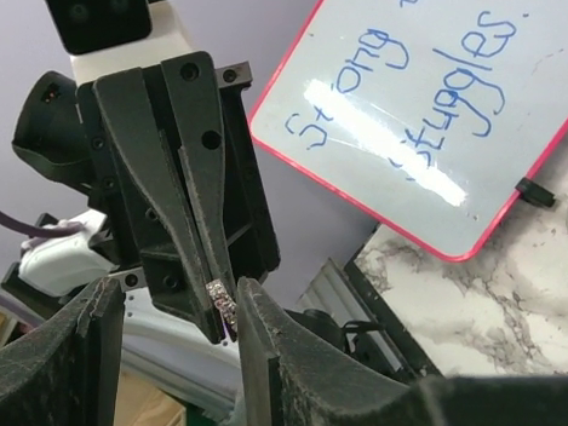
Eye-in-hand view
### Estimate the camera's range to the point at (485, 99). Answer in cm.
56.5

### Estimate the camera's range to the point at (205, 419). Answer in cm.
86.2

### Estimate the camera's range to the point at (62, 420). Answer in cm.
7.8

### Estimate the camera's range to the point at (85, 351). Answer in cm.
9.4

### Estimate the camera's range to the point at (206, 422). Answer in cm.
85.8

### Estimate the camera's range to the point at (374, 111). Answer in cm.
60.1

